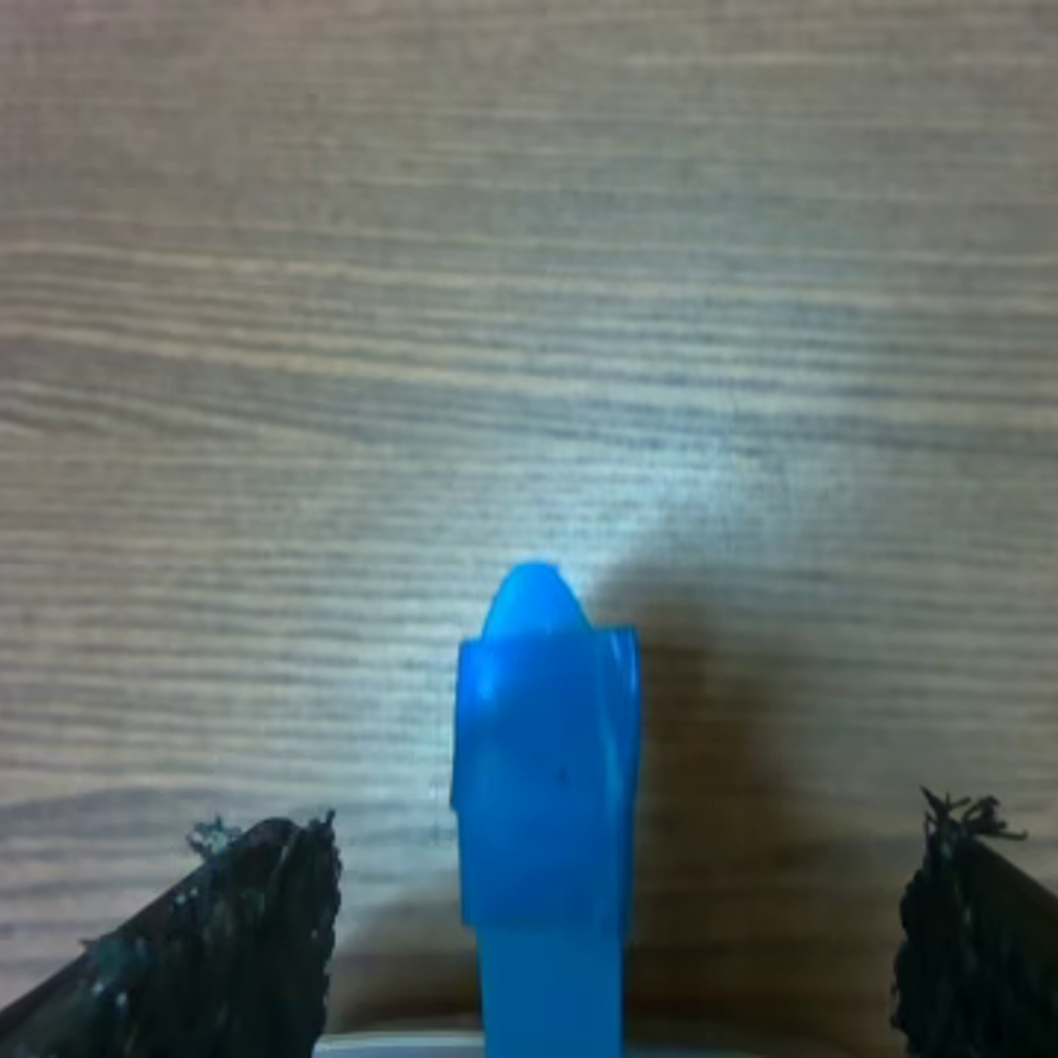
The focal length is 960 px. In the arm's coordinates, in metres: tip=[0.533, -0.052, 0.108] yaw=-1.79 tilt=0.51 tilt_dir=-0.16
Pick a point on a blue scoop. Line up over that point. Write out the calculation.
Blue scoop: at (533, 777)
Going straight down, the gripper lands at: (650, 728)
Error right in the picture ≈ -0.013 m
Error up in the picture ≈ 0.006 m (measured in the arm's xy plane; from this camera angle, the point appears below the landing spot)
Picture right, in the arm's axes = (cos(yaw), sin(yaw)) = (cos(-1.79), sin(-1.79)) = (-0.217, -0.976)
Picture up, in the arm's axes = (-sin(yaw), cos(yaw)) = (0.976, -0.217)
Move = error right × picture right + error up × picture up = -0.013 × (-0.217, -0.976) + 0.006 × (0.976, -0.217) = (0.009, 0.011) m
New position = tip + move = (0.533, -0.052) + (0.009, 0.011) = (0.542, -0.041) m
Length of the move = √(0.009² + 0.011²) = 0.014 m
Lined up before the move (within 0.02 m)? 0.014 < 0.02, so yes
